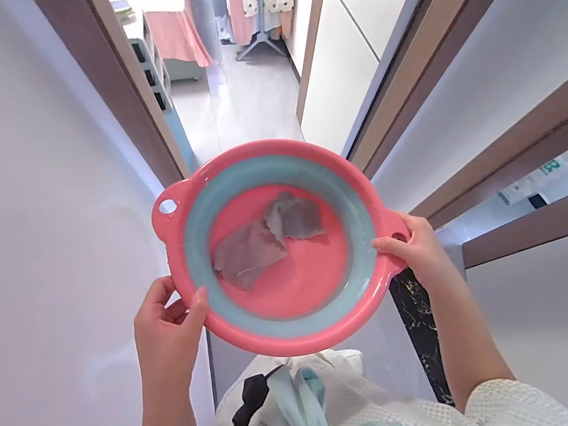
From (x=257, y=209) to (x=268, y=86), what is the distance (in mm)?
2506

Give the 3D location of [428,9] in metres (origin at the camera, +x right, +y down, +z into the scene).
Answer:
(0.410, -0.575, 0.677)

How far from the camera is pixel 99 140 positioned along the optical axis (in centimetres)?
58.7

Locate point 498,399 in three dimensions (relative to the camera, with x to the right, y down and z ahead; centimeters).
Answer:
(22.4, 19.5, 25.0)

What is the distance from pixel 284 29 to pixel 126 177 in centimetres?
214.9

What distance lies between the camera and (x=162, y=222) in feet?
0.89

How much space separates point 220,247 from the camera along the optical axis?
33.9 cm

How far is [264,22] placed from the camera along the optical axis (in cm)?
206.8

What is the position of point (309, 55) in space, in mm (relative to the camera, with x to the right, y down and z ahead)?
(159, -993, 1506)

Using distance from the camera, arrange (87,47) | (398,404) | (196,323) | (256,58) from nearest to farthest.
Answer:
(196,323), (398,404), (87,47), (256,58)

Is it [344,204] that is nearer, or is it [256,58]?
[344,204]

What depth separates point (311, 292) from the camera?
0.34 meters

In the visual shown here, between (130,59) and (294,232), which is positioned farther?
(130,59)

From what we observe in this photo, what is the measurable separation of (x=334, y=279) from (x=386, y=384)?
321mm

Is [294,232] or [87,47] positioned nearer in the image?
[294,232]

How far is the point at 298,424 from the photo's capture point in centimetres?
20.3

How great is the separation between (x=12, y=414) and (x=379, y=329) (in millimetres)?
595

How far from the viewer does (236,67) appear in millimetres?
2450

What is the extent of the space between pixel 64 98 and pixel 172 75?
5.642 ft

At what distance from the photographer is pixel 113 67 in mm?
490

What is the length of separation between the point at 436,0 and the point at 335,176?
27.16 inches

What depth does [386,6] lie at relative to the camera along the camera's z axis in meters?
0.77

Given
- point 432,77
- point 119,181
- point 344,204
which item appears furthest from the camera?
point 432,77
